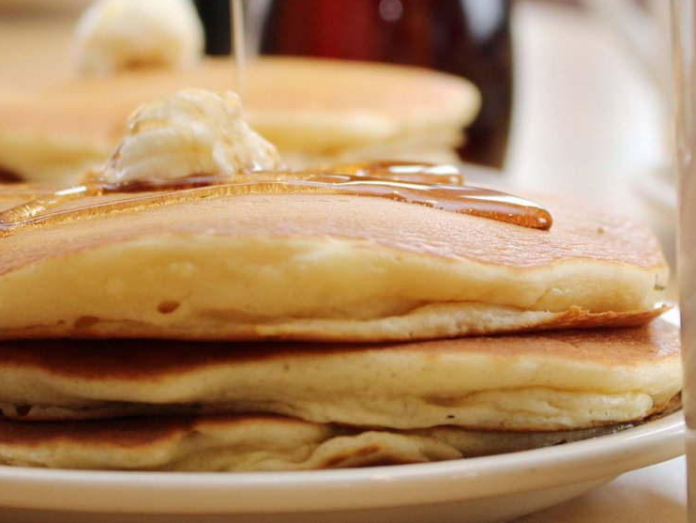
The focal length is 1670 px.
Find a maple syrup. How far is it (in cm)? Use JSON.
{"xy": [263, 181], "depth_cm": 21.6}
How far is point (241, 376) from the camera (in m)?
0.188
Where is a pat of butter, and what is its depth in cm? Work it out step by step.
Pixel: (190, 140)
Edges: (119, 147), (273, 146)
Span in the image = sqrt((273 - 119)^2 + (147 - 146)^2) = 154 px
Physical span ≈ 2.1 cm
Distance from the camera = focal length * physical span / span in the image = 1670 * 2.1 / 154 = 22.8 cm
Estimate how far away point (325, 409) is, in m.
0.189
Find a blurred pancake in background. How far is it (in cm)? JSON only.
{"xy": [102, 104], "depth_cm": 40.8}
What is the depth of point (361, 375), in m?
0.187
